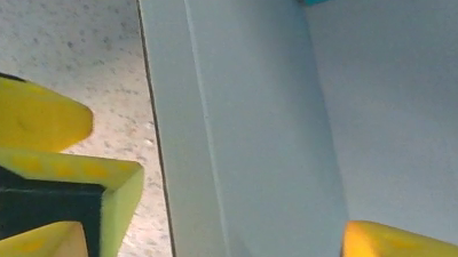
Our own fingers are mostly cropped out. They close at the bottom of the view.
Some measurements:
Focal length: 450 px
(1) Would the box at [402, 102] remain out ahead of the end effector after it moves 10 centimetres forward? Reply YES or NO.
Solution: YES
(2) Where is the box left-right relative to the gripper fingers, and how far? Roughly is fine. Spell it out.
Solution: right by eleven centimetres
